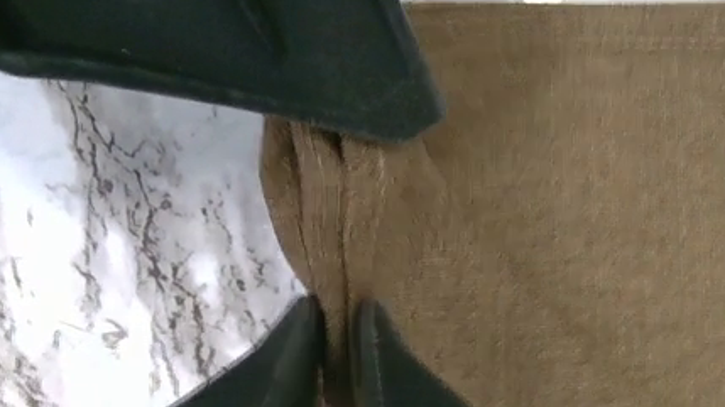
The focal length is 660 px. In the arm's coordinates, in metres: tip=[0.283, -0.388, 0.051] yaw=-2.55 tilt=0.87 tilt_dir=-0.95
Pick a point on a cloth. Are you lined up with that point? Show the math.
Cloth: at (644, 228)
Going straight down, the gripper lands at: (341, 315)
Error right in the image ≈ 0.077 m
Error up in the image ≈ 0.020 m
Image right, in the arm's axes = (cos(yaw), sin(yaw)) = (cos(-2.55), sin(-2.55)) = (-0.830, -0.558)
Image up, in the arm's axes = (-sin(yaw), cos(yaw)) = (0.558, -0.830)
Move = error right × image right + error up × image up = 0.077 × (-0.830, -0.558) + 0.020 × (0.558, -0.830) = (-0.053, -0.060) m
New position = tip + move = (0.283, -0.388) + (-0.053, -0.060) = (0.230, -0.448) m
Distance to move = √((-0.053)² + (-0.060)²) = 0.080 m
Lined up (within 0.02 m)? 0.080 ≥ 0.02, so no
